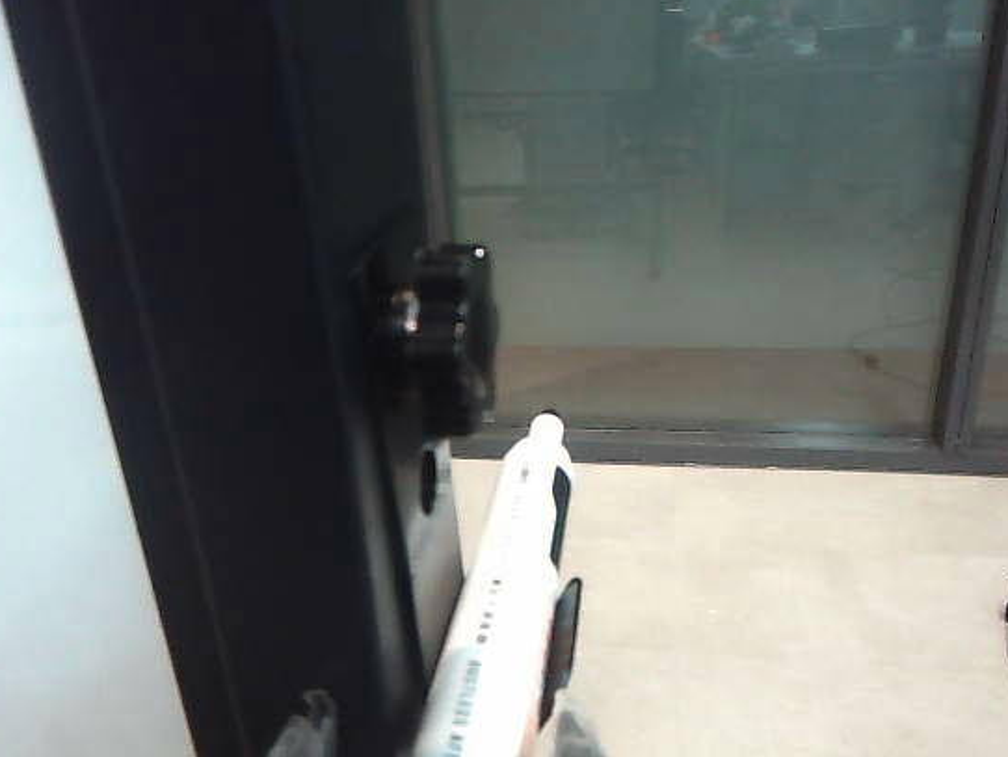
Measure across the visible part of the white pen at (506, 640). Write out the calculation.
Real size: about 1.8 cm
Edge pixels: (453, 624), (574, 661)
Apparent size = sqrt((574 - 453)^2 + (661 - 624)^2) = 127 px
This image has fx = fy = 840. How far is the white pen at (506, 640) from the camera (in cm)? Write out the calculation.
Distance = focal length * real size / apparent size = 840 * 1.8 / 127 = 11.9 cm
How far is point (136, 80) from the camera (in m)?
0.08
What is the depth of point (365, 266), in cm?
8.8
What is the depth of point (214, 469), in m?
0.09
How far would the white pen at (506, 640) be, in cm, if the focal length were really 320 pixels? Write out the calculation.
Distance = focal length * real size / apparent size = 320 * 1.8 / 127 = 4.5 cm
